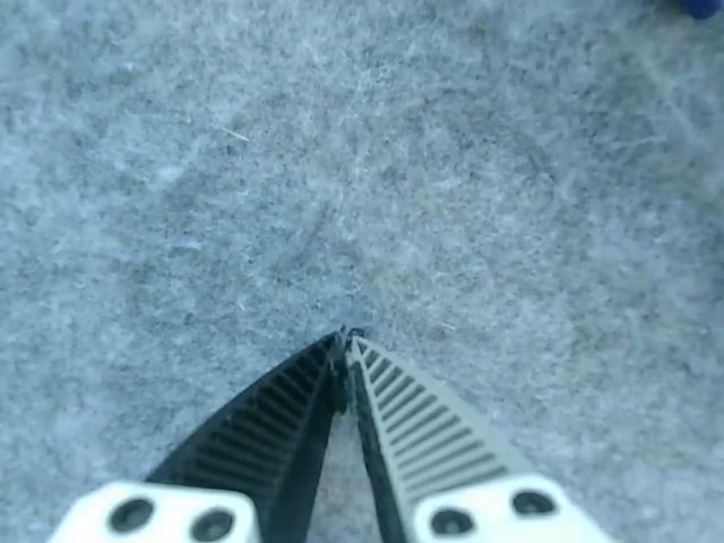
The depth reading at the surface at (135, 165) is 11.8 centimeters.
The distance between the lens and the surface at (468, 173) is 11.4 centimeters.
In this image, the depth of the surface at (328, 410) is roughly 11.1 centimeters.
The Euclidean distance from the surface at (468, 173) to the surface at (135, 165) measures 7.6 centimeters.
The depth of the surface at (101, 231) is 12.0 centimeters.
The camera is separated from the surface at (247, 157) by 11.6 centimeters.
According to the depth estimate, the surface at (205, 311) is 12.1 centimeters from the camera.
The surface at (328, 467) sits 12.2 centimeters from the camera.
